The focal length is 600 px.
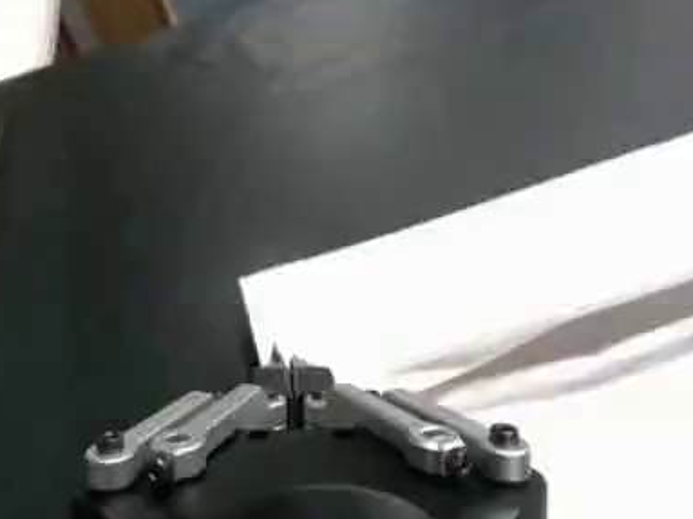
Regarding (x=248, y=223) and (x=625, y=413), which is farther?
(x=248, y=223)

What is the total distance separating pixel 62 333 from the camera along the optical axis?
31.6cm

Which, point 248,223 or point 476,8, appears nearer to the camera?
point 248,223

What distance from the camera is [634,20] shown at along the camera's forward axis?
43.6 centimetres

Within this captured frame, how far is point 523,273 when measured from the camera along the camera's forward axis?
263mm

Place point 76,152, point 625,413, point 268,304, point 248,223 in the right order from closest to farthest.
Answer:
point 625,413, point 268,304, point 248,223, point 76,152

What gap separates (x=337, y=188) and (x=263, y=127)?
9.2 cm

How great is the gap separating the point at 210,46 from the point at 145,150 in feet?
0.477

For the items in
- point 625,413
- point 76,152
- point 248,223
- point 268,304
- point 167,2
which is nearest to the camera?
point 625,413

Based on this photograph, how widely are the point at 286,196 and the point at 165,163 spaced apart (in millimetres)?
103

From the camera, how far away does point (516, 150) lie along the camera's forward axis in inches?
14.38

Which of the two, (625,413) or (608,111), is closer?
(625,413)

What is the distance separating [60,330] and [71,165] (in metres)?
0.158

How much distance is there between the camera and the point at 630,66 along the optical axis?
40.4 centimetres

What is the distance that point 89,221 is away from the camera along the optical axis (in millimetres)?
377

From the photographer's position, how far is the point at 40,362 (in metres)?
0.305

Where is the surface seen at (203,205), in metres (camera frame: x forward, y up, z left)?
(0.372, 0.035, 0.092)

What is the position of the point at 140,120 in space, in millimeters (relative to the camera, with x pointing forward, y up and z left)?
(450, 110, 163)

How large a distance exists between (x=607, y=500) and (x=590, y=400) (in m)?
0.034

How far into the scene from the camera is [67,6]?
994 millimetres

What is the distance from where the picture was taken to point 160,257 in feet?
1.135

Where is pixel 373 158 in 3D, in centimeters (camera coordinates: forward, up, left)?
(38.0, 6.4, -1.6)

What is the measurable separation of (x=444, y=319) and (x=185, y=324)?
0.452 feet
